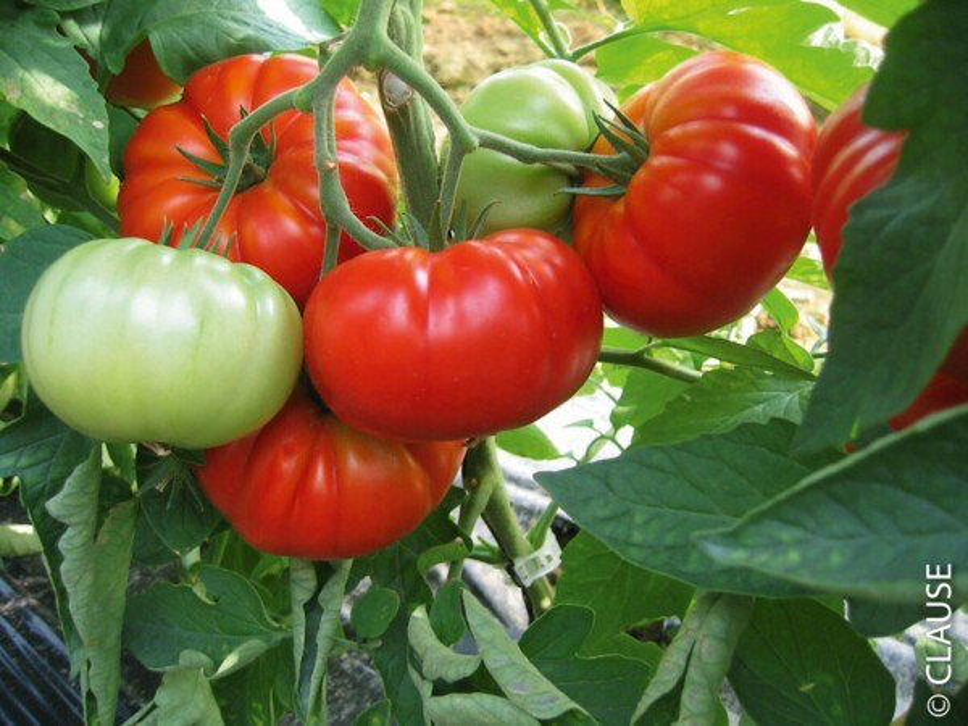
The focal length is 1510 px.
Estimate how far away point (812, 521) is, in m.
0.343
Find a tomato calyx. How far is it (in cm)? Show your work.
Pixel: (220, 166)
Endpoints: (179, 178), (275, 152)
Size in pixels = sqrt((275 - 179)^2 + (178 - 152)^2) = 99 px
Actual size ≈ 3.8 cm
Distance from the camera = focal length * actual size / size in pixels = 1510 * 3.8 / 99 = 58.0 cm
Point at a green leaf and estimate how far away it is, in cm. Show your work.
Pixel: (683, 500)
Endpoints: (570, 513), (809, 471)
Size in pixels = sqrt((809 - 570)^2 + (513 - 471)^2) = 243 px
Actual size ≈ 6.9 cm
Distance from the camera = focal length * actual size / size in pixels = 1510 * 6.9 / 243 = 42.9 cm
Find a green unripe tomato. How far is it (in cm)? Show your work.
Pixel: (160, 342)
Endpoints: (25, 326), (299, 362)
Size in pixels = sqrt((299 - 25)^2 + (362 - 326)^2) = 276 px
Actual size ≈ 8.8 cm
Distance from the camera = focal length * actual size / size in pixels = 1510 * 8.8 / 276 = 48.1 cm
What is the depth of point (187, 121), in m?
0.591
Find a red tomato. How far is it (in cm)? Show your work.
Pixel: (452, 336)
Endpoints: (307, 358), (600, 313)
Size in pixels = sqrt((600 - 307)^2 + (358 - 313)^2) = 296 px
Actual size ≈ 9.6 cm
Distance from the camera = focal length * actual size / size in pixels = 1510 * 9.6 / 296 = 49.0 cm
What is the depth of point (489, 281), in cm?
48.4
